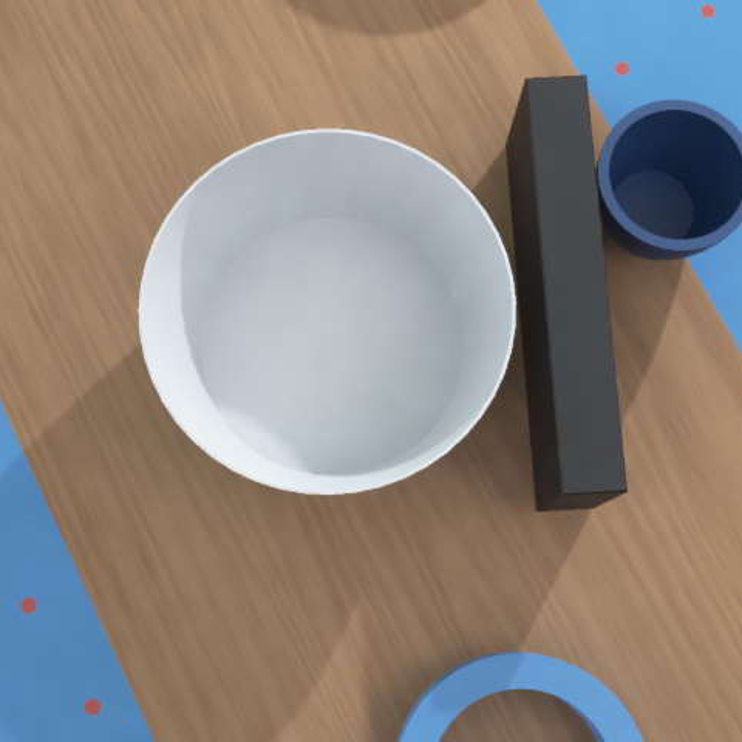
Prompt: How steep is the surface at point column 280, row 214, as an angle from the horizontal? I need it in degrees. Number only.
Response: 77

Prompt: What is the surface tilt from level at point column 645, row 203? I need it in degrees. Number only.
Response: 0

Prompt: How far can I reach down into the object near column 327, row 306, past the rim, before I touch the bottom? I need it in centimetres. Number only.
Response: 6.7

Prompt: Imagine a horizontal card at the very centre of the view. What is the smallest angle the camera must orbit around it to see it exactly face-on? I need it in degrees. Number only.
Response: 12

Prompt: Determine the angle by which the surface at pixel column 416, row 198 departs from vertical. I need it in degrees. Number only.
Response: 12

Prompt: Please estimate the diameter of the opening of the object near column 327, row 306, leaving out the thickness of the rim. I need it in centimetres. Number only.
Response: 14.7

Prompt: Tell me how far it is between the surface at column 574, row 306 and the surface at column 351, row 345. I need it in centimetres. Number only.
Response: 11.3

